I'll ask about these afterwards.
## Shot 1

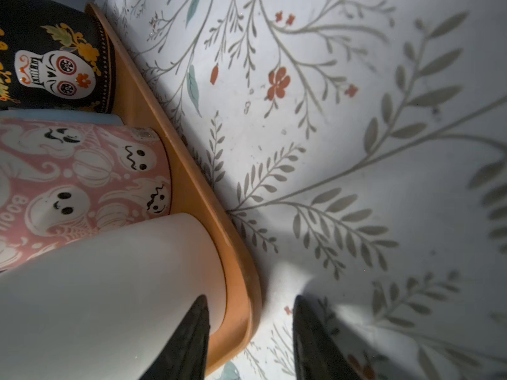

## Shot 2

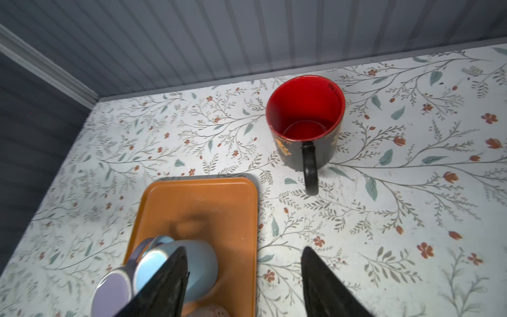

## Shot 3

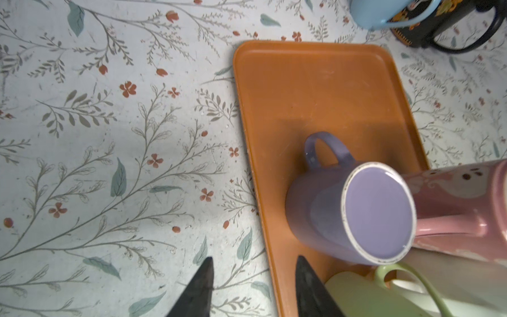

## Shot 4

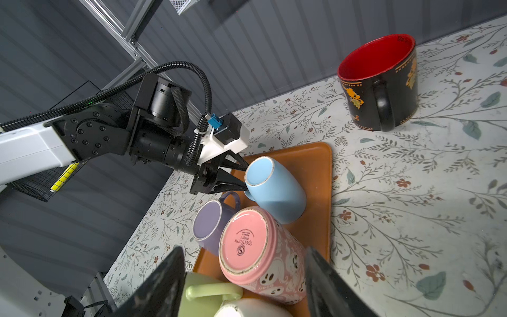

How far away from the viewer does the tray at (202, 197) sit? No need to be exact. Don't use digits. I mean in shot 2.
three hundred fifty-nine millimetres
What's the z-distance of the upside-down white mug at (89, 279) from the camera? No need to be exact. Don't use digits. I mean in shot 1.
eighty-nine millimetres
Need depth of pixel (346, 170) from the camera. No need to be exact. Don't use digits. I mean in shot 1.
seventy-seven millimetres
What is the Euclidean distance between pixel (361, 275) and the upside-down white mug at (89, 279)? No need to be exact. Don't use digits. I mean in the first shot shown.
one hundred eight millimetres
